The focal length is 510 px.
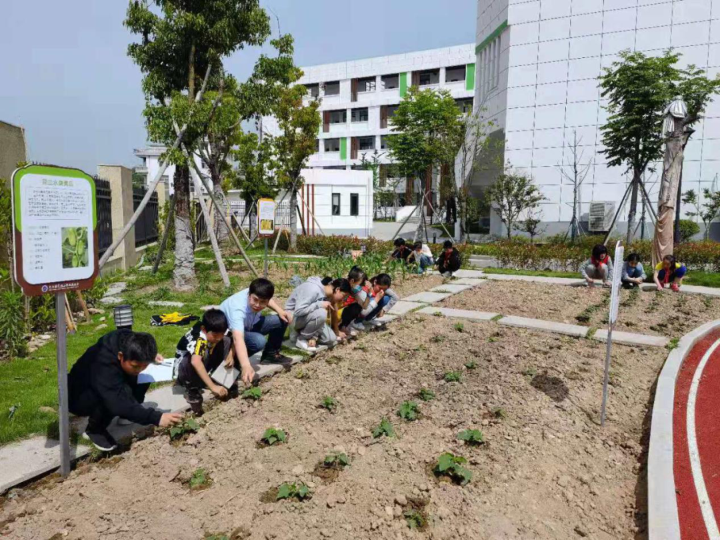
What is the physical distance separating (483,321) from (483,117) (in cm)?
2232

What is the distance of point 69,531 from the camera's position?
2.81m

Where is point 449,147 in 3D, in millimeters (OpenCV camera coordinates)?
(4067, -5549, 23016)

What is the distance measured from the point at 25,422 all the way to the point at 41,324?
3472 mm

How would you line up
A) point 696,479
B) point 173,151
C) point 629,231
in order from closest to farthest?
point 696,479 → point 173,151 → point 629,231

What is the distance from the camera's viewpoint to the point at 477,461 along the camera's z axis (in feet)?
12.0

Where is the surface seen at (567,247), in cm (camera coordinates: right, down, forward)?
(664, -74, 1627)

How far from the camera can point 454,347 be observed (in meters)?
6.52

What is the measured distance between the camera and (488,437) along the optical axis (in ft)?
13.3

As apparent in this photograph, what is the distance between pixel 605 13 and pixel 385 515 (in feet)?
84.3

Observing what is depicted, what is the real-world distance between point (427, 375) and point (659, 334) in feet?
13.8

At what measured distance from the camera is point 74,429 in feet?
13.1

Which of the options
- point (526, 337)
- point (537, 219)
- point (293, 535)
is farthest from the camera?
point (537, 219)

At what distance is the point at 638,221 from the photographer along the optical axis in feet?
70.7

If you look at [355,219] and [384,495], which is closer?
[384,495]

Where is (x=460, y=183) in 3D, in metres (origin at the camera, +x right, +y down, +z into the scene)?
(5.83, -5.05, 29.47)

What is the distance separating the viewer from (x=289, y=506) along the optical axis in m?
3.03

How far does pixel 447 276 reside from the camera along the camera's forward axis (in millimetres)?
12562

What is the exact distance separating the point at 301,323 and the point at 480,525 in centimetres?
359

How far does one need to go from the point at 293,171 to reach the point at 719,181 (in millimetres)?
18269

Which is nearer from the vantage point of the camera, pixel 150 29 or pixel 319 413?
pixel 319 413

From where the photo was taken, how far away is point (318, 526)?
288cm

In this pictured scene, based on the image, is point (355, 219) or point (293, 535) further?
point (355, 219)
